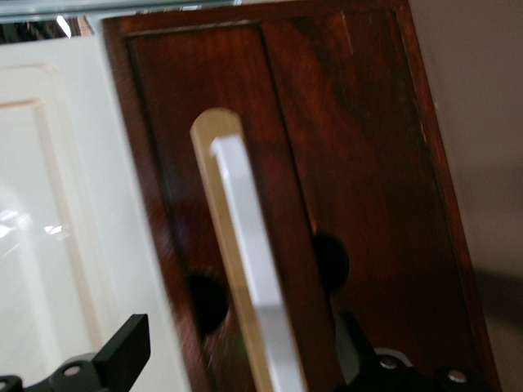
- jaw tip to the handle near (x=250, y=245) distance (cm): 3
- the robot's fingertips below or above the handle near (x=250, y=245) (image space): below
